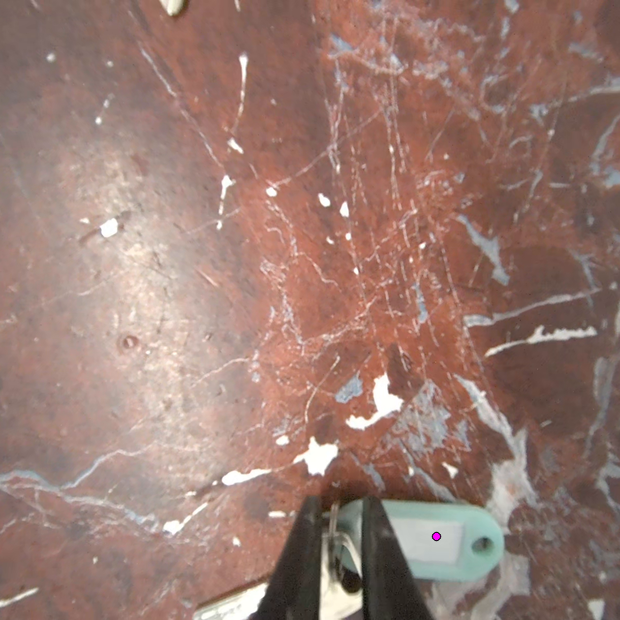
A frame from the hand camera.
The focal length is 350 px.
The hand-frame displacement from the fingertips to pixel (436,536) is 3 centimetres right, 1 centimetre down and 0 centimetres forward.
